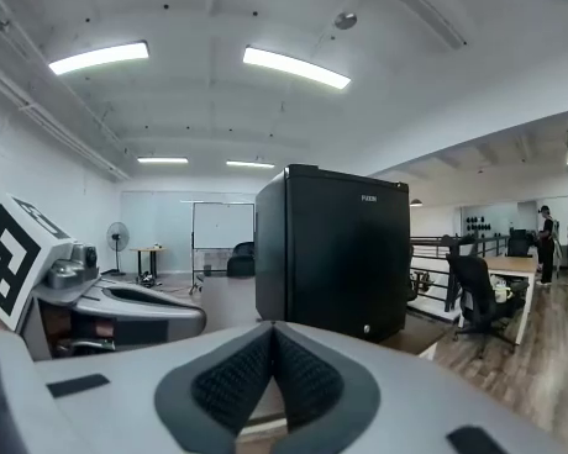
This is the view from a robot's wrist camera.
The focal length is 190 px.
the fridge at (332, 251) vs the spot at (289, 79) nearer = The fridge at (332, 251).
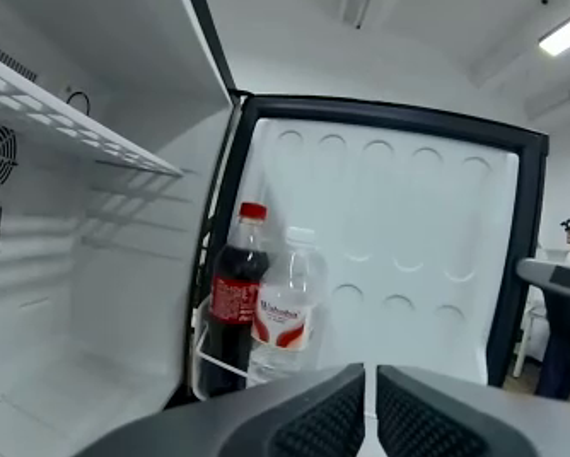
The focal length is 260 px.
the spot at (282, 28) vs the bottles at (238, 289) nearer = The bottles at (238, 289).
